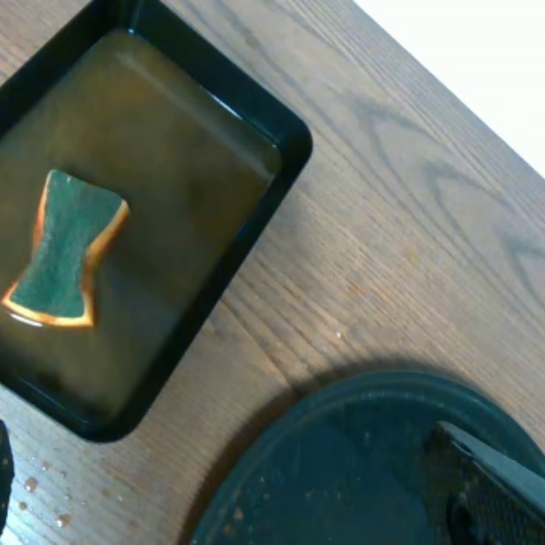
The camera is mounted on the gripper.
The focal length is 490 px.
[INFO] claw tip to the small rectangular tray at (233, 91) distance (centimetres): 32.8
